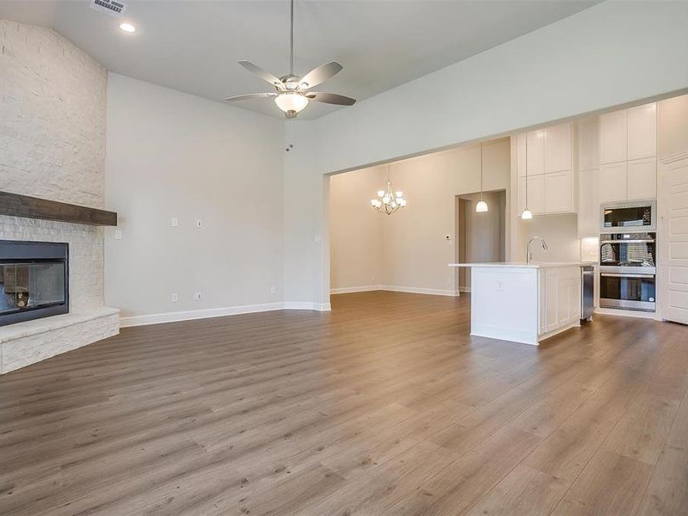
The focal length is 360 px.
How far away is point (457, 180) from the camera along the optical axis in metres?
9.70

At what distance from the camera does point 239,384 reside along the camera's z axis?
9.79 ft

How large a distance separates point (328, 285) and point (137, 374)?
427cm

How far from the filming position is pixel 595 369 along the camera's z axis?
11.6ft

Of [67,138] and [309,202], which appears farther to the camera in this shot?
[309,202]

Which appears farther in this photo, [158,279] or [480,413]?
[158,279]

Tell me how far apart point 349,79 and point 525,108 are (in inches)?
97.5

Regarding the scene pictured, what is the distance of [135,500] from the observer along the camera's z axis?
1545 millimetres

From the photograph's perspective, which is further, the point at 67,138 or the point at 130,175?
the point at 130,175

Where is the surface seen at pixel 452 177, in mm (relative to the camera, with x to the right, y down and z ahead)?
(2880, -2145, 9791)

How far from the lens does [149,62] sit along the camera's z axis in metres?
4.82

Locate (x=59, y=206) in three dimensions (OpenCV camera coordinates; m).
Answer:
(-3.21, -0.58, 3.94)

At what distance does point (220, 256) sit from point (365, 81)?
3.72 metres

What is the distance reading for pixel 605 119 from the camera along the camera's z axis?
6.58 metres

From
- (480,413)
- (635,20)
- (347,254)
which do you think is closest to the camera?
(480,413)

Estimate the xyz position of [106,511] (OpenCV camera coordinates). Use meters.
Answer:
(-1.00, 1.07, 1.48)

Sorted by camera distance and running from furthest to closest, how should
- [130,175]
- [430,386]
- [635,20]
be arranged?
[130,175] → [635,20] → [430,386]

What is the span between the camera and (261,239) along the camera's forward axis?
6.84 metres

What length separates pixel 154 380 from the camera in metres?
3.06

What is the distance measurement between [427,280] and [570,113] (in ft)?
21.5

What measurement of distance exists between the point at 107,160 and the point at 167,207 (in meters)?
1.02

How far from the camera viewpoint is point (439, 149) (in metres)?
5.30

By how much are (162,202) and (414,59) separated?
168 inches
